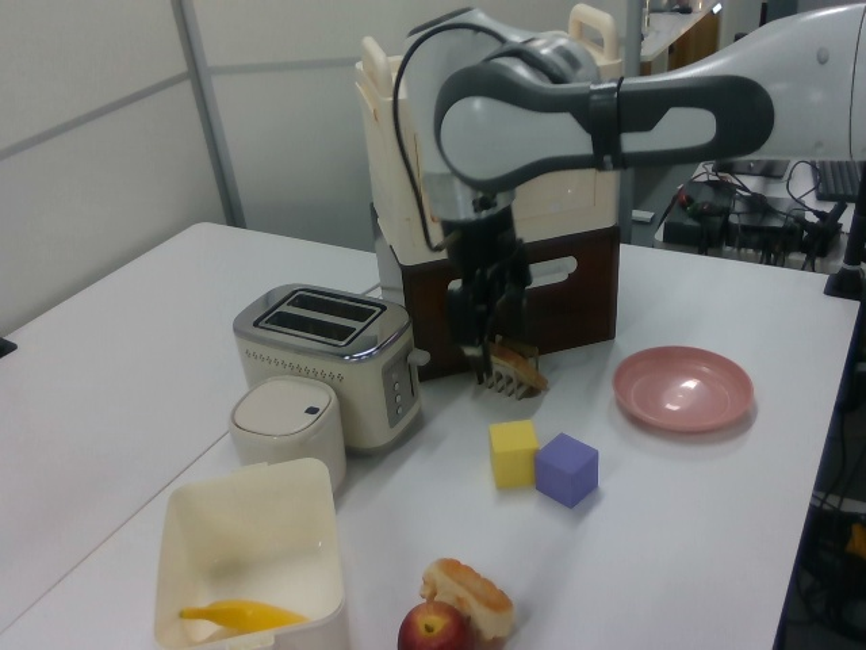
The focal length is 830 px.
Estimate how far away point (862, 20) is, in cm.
56.7
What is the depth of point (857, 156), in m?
0.60
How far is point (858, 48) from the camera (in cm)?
56.0
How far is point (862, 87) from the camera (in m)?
0.56
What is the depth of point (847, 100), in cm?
56.7
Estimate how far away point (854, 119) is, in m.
0.57
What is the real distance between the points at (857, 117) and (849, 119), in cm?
0.5
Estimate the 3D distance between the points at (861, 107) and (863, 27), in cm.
5.4
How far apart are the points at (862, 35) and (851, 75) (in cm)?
2.7
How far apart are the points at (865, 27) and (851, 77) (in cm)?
3.6
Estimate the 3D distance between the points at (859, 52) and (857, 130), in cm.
5.2
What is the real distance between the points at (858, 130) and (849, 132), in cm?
0.6
